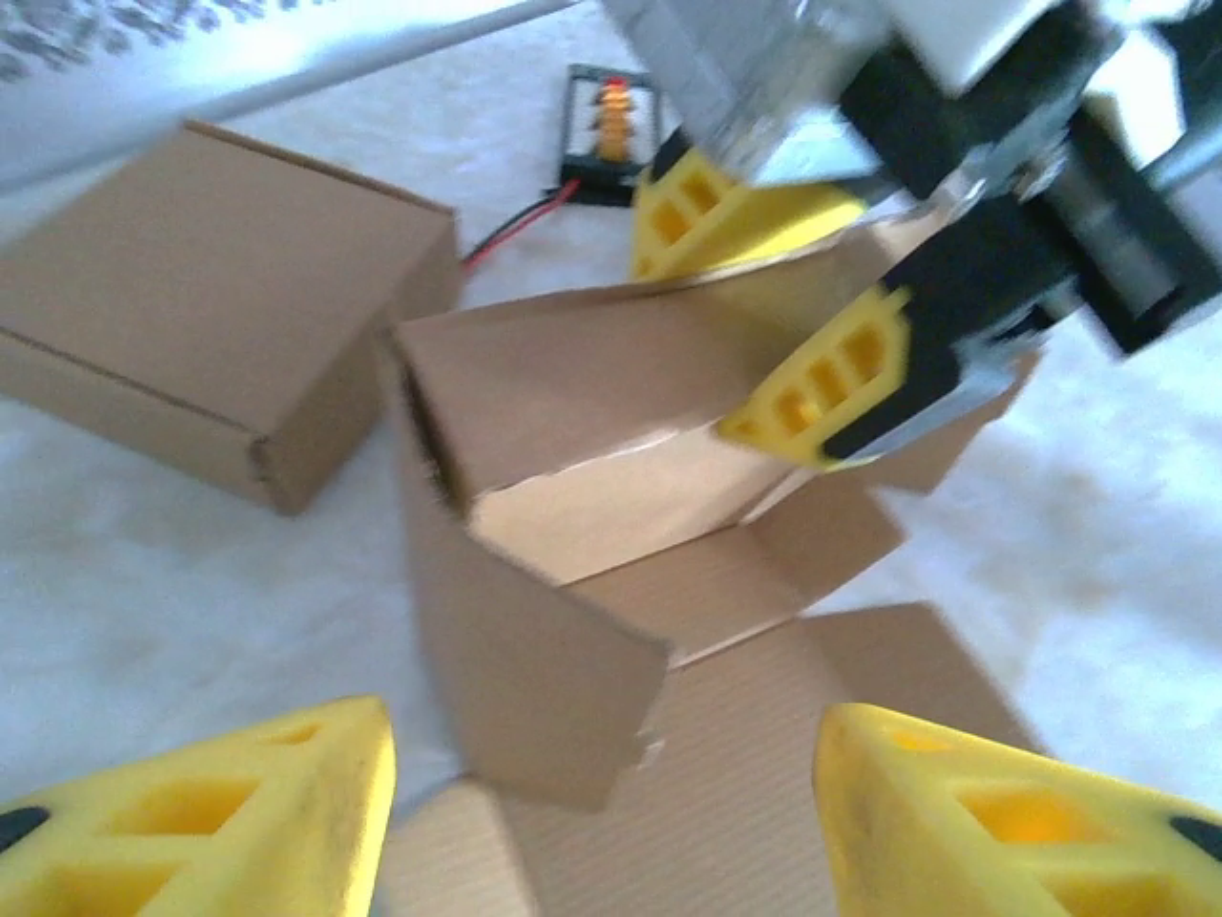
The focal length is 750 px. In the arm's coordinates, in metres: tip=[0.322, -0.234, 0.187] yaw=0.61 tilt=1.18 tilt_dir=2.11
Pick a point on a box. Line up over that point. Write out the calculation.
Box: pixel (193, 314)
Going straight down, the gripper lands: below the image
Gap right in the image ≈ -0.146 m
Gap up in the image ≈ 0.203 m
Image right, in the arm's axes = (cos(yaw), sin(yaw)) = (cos(0.61), sin(0.61)) = (0.820, 0.573)
Image up, in the arm's axes = (-sin(yaw), cos(yaw)) = (-0.573, 0.820)
Move = gap right · image right + gap up · image up = -0.146 · (0.820, 0.573) + 0.203 · (-0.573, 0.820) = (-0.236, 0.083) m
Target = tip + move = (0.322, -0.234) + (-0.236, 0.083) = (0.086, -0.151) m
Distance to move = √((-0.236)² + 0.083²) = 0.250 m
Already lined up (within 0.02 m)? 0.250 ≥ 0.02, so no
